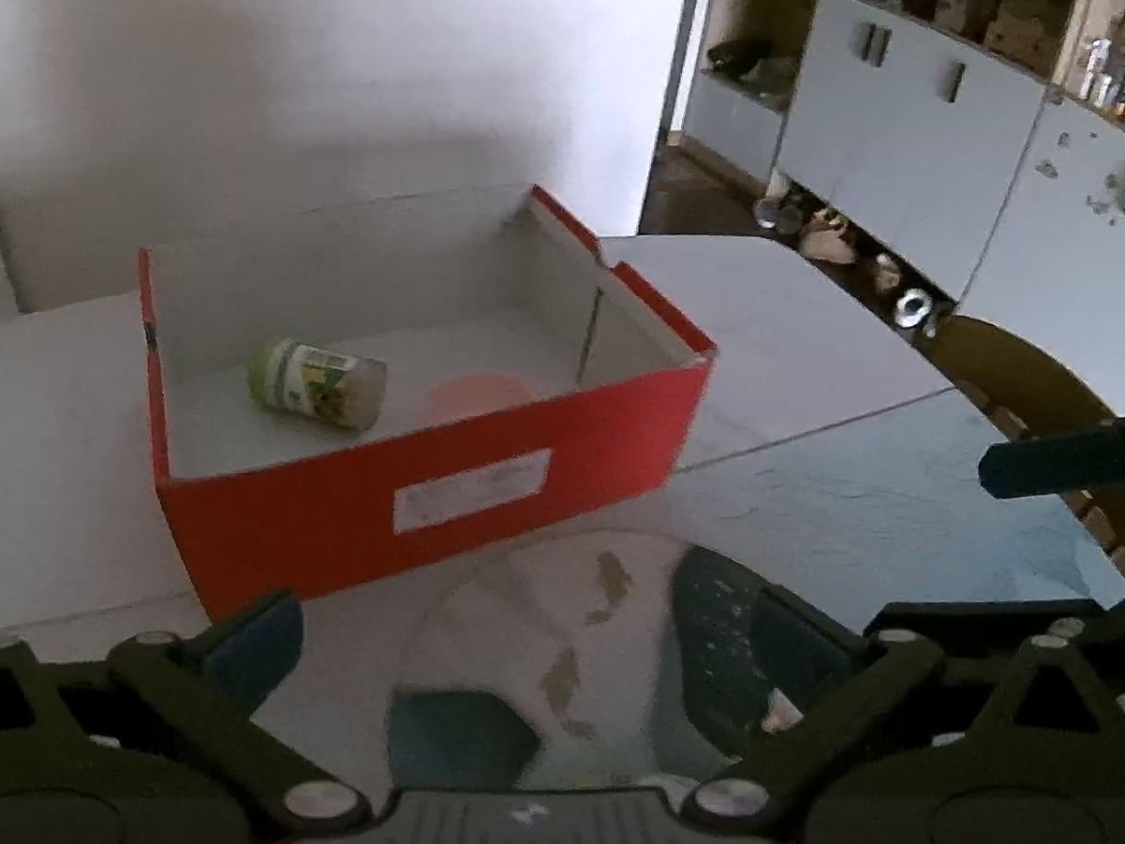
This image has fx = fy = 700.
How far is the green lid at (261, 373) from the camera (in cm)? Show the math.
Physical span ≈ 3.6 cm
Edges: (261, 347), (261, 406)
Apparent span = 406 - 347 = 59 px
Distance from the camera = focal length * physical span / apparent span = 700 * 3.6 / 59 = 42.7 cm
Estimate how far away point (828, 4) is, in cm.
198.0
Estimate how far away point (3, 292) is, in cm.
88.5
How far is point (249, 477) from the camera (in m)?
0.252
